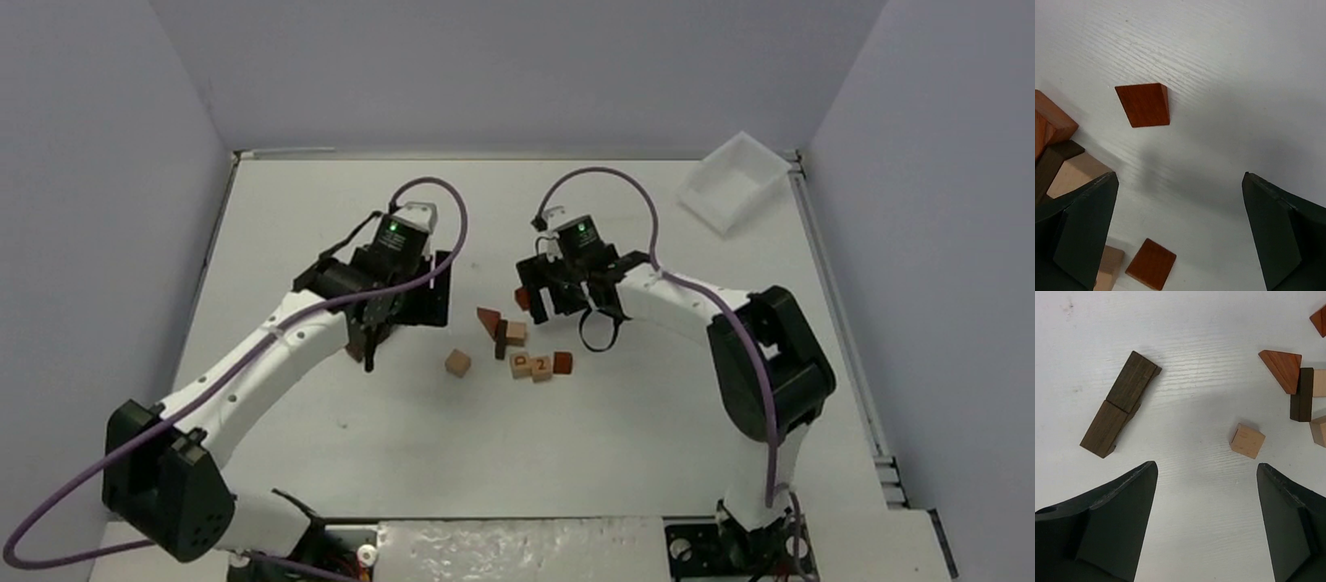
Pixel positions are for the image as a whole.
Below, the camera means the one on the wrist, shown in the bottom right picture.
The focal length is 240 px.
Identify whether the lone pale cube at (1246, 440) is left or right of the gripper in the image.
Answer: Right.
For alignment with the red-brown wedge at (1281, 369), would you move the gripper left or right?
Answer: Right.
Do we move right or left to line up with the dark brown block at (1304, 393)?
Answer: Right.
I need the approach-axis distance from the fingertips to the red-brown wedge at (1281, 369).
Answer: 136 millimetres.
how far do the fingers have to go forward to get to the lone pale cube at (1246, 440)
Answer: 86 millimetres.
